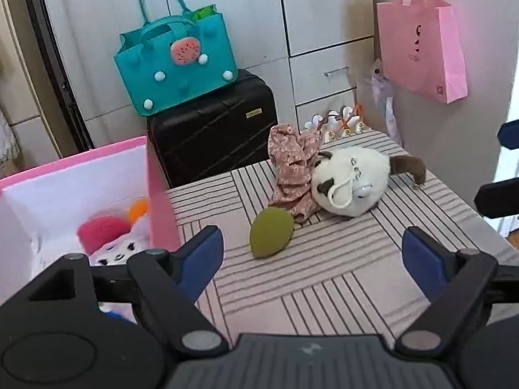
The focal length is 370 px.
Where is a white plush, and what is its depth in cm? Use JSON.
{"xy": [350, 182], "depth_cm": 36.5}
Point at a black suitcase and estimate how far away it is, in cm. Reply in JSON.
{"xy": [212, 132], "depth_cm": 97.4}
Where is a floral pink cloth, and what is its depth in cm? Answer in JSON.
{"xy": [292, 162], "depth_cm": 37.4}
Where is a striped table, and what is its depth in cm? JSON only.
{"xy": [332, 288], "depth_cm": 32.6}
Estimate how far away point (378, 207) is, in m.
0.411
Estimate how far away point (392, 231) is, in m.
0.379
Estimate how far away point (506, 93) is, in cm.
82.1
